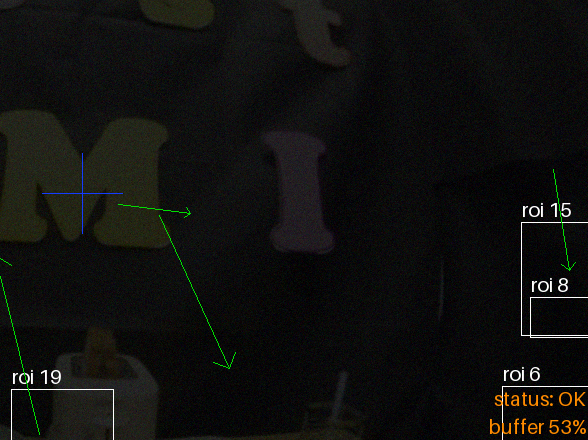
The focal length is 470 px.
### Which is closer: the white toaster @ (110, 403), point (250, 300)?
The white toaster @ (110, 403).

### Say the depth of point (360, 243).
109.0 centimeters.

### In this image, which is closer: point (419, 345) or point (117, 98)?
Point (117, 98).

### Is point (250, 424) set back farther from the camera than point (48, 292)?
Yep.

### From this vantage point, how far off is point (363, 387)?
101.0 centimeters.

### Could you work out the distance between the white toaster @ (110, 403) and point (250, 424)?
49.2 centimeters.

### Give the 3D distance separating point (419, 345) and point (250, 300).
49.2 centimeters.

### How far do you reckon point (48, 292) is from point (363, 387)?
73.0 centimeters.

